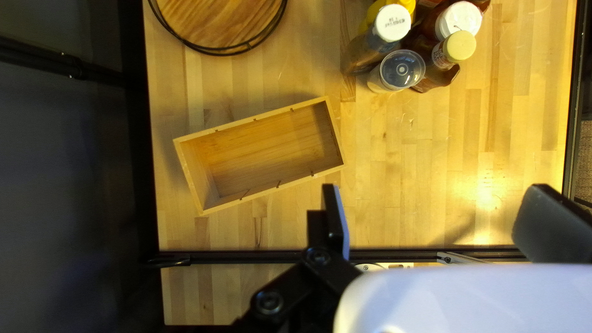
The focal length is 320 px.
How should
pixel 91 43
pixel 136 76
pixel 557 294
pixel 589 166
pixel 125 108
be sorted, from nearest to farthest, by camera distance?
pixel 557 294 < pixel 91 43 < pixel 125 108 < pixel 136 76 < pixel 589 166

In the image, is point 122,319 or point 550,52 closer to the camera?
point 550,52

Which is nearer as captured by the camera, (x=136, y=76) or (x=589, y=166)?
(x=136, y=76)

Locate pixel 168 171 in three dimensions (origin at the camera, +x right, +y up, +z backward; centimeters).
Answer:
(-24.0, 0.2, -62.0)

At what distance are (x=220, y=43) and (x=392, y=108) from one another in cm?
32.6

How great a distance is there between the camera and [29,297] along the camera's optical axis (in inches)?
20.14

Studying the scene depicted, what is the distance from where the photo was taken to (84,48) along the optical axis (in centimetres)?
66.9

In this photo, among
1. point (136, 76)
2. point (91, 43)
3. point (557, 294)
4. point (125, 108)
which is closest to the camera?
point (557, 294)

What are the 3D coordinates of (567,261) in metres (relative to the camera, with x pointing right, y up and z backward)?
(0.101, -0.033, -0.119)

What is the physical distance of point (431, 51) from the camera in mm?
447

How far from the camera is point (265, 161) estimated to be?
603 millimetres

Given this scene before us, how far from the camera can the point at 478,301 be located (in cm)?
7.1

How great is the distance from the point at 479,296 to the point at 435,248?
608 millimetres

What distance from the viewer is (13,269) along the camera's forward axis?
489mm

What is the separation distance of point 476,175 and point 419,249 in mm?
175

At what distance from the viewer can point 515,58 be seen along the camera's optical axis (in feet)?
1.890

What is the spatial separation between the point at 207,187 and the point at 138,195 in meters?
0.356

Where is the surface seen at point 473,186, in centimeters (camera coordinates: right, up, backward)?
(33.5, -2.6, -60.6)

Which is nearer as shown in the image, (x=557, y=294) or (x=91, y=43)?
(x=557, y=294)

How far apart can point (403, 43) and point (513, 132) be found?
0.278m

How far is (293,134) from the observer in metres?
0.595

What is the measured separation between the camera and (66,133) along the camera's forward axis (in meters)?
0.605

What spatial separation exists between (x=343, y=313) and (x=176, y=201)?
60.3 centimetres
